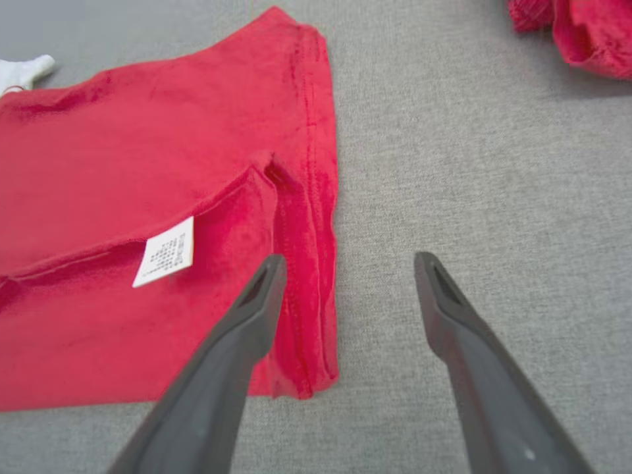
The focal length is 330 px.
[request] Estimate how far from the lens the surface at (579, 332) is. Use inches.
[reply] 4.9 inches
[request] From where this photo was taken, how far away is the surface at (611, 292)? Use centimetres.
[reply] 12.5 centimetres
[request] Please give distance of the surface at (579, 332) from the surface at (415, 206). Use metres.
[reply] 0.086 metres
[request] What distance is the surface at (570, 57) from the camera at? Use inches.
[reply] 5.9 inches
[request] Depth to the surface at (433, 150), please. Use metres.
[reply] 0.169 metres
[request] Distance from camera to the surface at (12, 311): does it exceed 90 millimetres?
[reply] yes
